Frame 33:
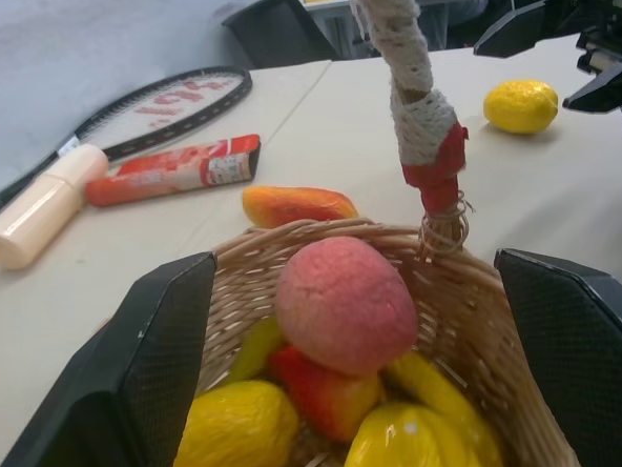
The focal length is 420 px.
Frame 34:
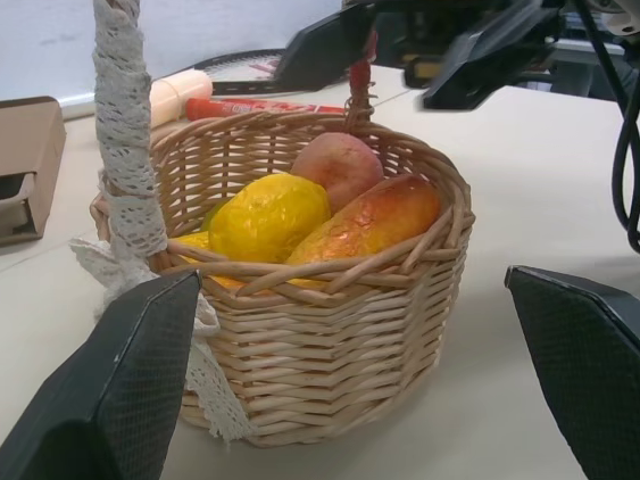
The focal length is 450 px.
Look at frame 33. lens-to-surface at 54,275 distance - 15.1 in
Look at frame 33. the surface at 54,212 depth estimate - 16.8 in
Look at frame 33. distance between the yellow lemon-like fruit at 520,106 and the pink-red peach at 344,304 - 12.5 in
